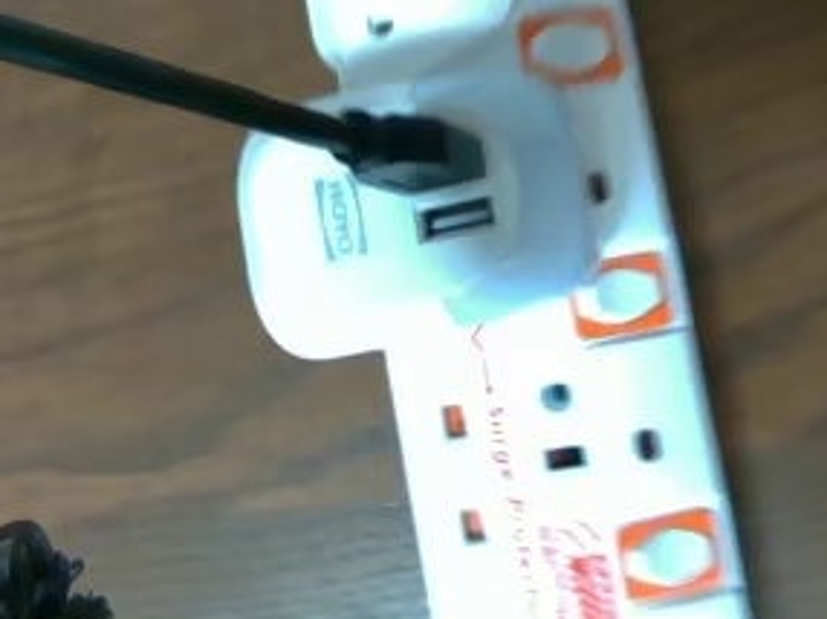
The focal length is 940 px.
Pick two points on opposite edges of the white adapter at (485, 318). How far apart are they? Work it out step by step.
Real size ≈ 7.9 cm
Opposite edges: (307, 355), (681, 278)
Size in pixels = sqrt((681 - 307)^2 + (355 - 278)^2) = 382 px
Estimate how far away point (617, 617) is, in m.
0.188
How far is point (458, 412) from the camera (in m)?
0.201
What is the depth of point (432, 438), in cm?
20.1
